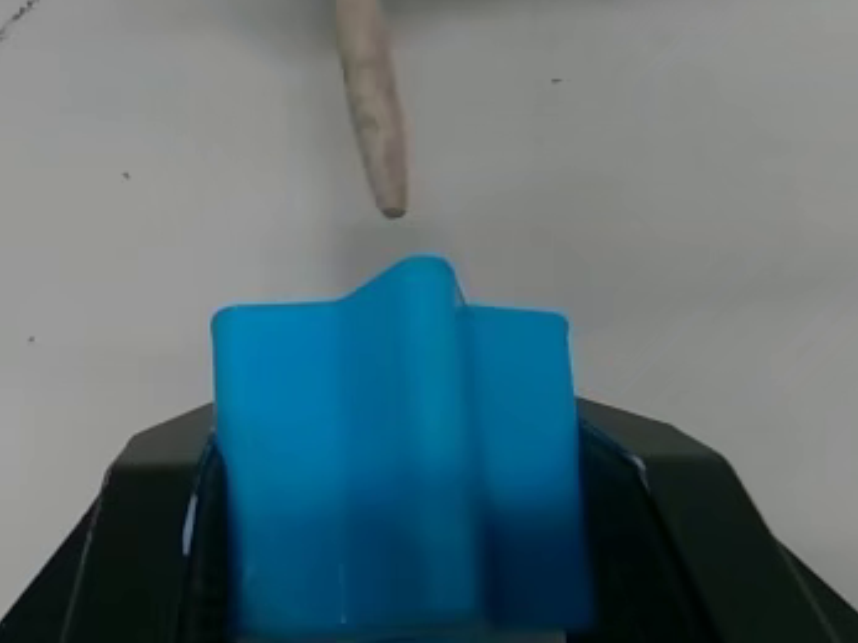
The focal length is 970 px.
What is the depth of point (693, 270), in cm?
11.2
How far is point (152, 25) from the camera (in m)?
0.126
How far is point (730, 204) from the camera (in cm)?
11.6
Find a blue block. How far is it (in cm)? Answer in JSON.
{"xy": [399, 416], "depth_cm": 7.6}
